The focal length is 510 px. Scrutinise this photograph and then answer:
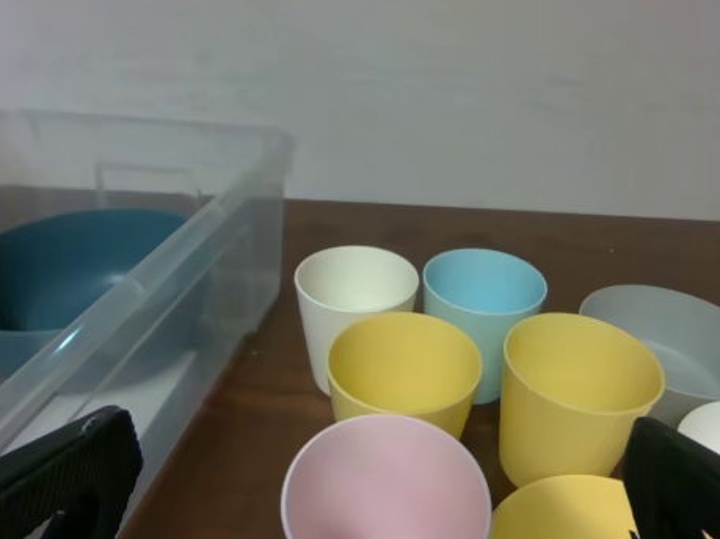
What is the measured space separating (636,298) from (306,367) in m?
0.251

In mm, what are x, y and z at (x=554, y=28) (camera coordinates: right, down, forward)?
(194, -240, 499)

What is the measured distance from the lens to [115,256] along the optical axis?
40.8 cm

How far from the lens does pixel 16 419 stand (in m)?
0.146

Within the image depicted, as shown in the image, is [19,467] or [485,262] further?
[485,262]

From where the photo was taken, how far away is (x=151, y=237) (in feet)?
1.329

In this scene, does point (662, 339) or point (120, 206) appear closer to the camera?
point (662, 339)

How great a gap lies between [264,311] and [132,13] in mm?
355

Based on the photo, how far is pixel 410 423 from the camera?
0.701 feet

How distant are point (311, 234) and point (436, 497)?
0.368m

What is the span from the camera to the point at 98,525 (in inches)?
3.37

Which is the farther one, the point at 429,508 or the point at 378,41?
the point at 378,41

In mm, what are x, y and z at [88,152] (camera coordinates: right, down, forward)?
(-223, -96, 423)

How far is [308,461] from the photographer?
0.655 ft

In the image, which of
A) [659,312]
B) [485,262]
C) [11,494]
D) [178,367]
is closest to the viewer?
[11,494]

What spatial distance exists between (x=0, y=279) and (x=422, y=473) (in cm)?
31.5

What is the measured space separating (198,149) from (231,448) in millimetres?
237

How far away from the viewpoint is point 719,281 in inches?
18.57

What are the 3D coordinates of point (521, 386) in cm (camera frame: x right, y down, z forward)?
(7.7, 5.5, 23.9)

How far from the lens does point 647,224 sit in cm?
57.5

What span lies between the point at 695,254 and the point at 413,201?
1.005ft

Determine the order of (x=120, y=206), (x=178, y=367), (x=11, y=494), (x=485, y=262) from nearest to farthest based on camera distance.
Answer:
(x=11, y=494)
(x=178, y=367)
(x=485, y=262)
(x=120, y=206)

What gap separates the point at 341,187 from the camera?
0.609 metres
